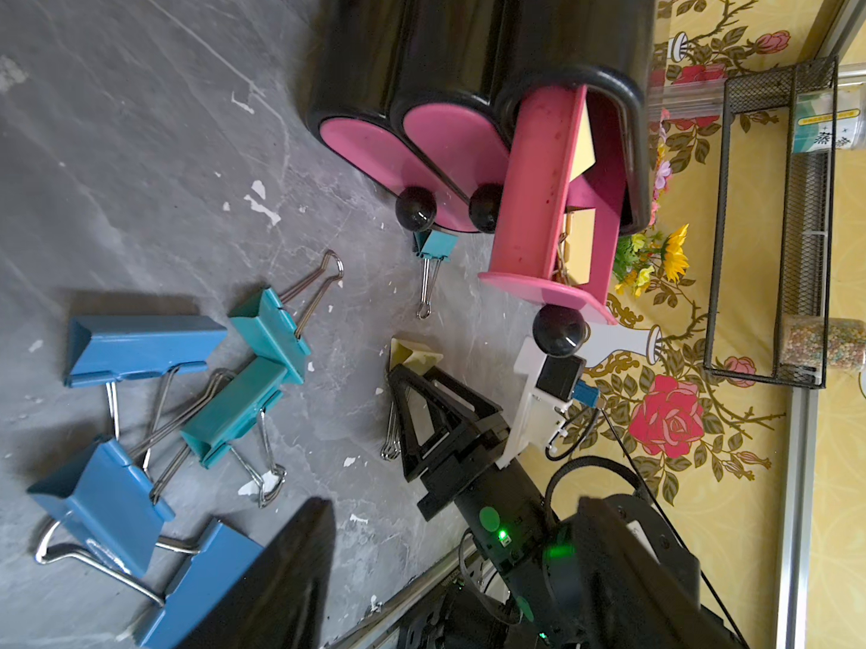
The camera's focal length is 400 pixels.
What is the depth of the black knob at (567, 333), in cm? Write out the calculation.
Real size ≈ 3.1 cm
Edge pixels: (533, 325), (587, 339)
Apparent size = √((587 - 533)² + (339 - 325)²) = 56 px
Depth = focal length × real size / apparent size = 400 × 3.1 / 56 = 22.1 cm
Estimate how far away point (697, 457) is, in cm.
64.7
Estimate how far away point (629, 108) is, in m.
0.17
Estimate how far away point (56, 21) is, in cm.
14.1
